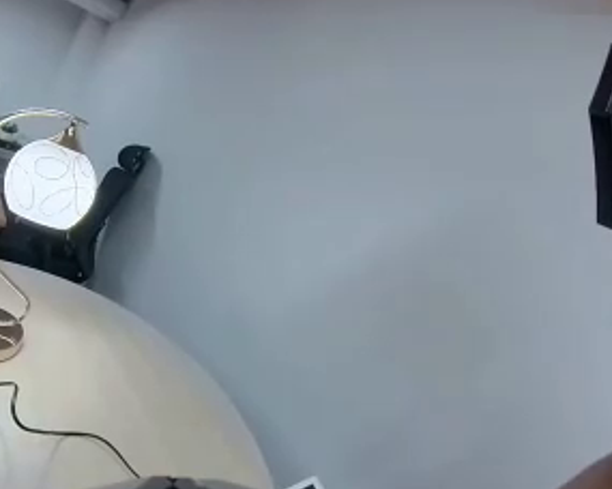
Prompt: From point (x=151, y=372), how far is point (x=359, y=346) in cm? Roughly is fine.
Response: approx 56 cm

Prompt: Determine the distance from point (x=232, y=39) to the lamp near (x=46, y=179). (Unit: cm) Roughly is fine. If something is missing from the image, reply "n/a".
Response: Approximately 153 cm.

